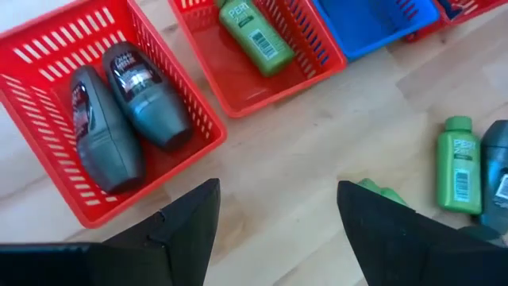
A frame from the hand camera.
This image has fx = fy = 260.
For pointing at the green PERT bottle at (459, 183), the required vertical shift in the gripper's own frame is down.
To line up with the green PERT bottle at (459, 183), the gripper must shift right.
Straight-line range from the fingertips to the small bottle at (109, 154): 0.139 metres.
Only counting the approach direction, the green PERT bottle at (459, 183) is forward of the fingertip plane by 0.121 metres.
